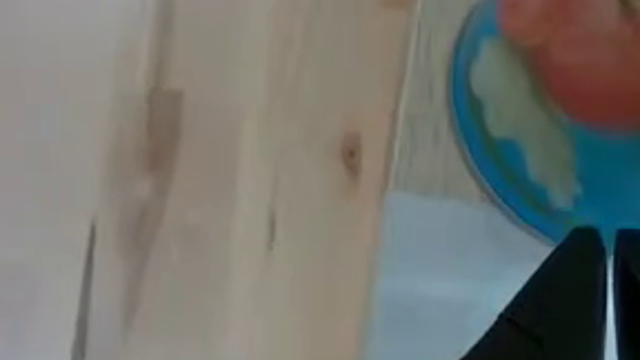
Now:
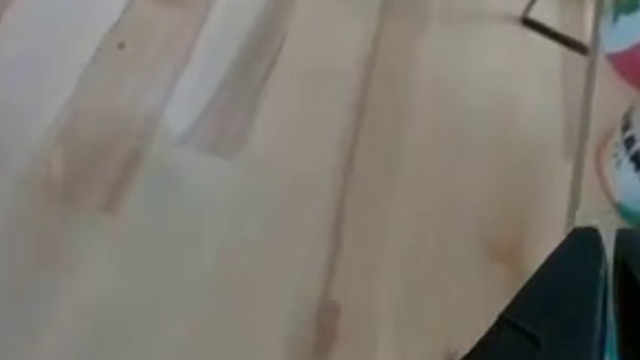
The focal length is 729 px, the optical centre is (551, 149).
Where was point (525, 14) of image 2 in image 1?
out of view
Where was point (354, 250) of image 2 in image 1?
[193, 15]
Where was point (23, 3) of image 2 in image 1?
out of view
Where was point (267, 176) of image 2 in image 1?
out of view
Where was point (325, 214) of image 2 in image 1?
out of view
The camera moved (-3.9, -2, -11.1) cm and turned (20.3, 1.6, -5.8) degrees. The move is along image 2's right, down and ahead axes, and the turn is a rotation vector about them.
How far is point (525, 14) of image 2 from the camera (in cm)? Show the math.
In image 1: out of view, so can't triangulate
Depth ≈ 57.6 cm
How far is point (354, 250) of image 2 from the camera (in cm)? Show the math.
In image 1: (193, 15)
Lens distortion: small
With the camera's turn undone = (193, 15) rotated by (-20.3, -1.6, 5.8) degrees = (174, 239)
Shift in x = 174 - 354 = -180 px
Pixels from centre = 174 - 551 = -377 px
Depth = (focal length · move right - pixels from centre · move ahead) / shift = (729 · (-3.9) - (-377) · (-11.1)) / (-180) = (-2843.1 - 4184.7) / (-180) = -7027.8 / (-180) = 39.0 cm
